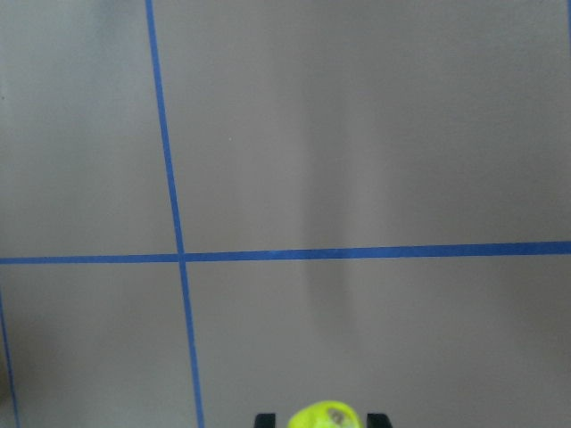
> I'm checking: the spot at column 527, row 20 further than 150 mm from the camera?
Yes
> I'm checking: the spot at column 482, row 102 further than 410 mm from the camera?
No
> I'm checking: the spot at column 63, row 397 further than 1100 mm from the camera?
No
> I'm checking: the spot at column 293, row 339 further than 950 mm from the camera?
No
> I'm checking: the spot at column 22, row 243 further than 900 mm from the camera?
No
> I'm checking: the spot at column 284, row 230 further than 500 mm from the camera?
No
